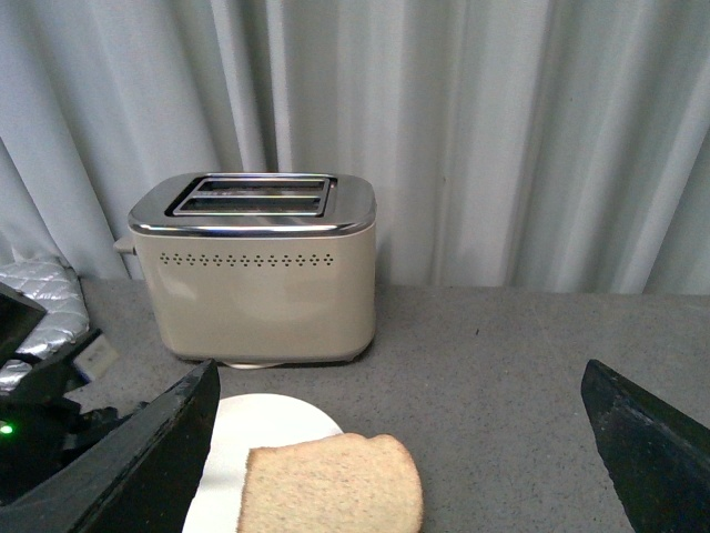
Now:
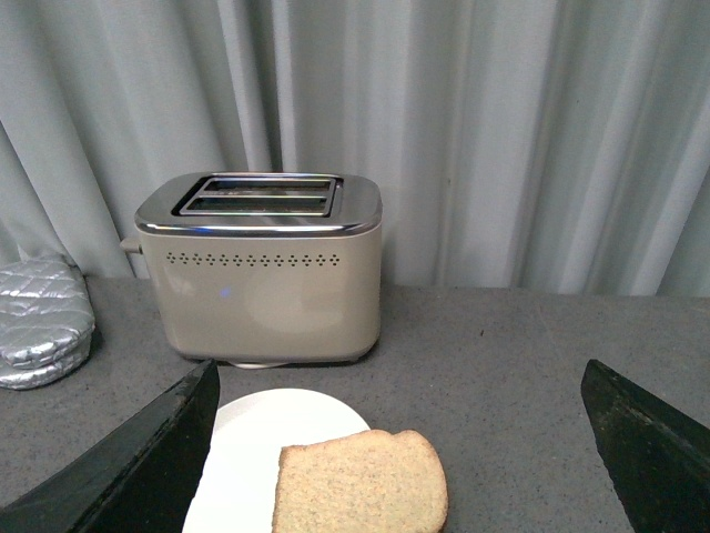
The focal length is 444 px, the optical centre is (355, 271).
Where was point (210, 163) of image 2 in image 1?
[204, 164]
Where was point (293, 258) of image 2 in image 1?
[287, 258]
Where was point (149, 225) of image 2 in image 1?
[142, 226]
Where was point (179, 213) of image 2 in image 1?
[172, 214]
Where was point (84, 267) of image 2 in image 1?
[79, 268]
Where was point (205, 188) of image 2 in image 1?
[199, 188]
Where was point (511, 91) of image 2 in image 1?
[505, 90]
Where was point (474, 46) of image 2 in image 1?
[467, 45]
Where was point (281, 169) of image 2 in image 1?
[276, 169]
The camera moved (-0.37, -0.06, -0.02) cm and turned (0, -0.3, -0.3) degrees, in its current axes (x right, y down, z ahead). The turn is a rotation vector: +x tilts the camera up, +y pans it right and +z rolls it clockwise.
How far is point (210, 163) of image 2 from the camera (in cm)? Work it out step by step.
In image 1: (204, 164)
Lens distortion: small
Without the rotation = (204, 164) rotated by (0, 0.3, 0.3) degrees = (207, 163)
Shift in x = 207 − 210 = -3 px, too small to triangulate
Depth by eye ≈ 59.4 cm
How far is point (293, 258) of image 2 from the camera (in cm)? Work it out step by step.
In image 1: (287, 258)
Lens distortion: small
Without the rotation = (287, 258) rotated by (0, 0.3, 0.3) degrees = (289, 258)
Shift in x = 289 − 293 = -4 px, too small to triangulate
Depth by eye ≈ 43.1 cm
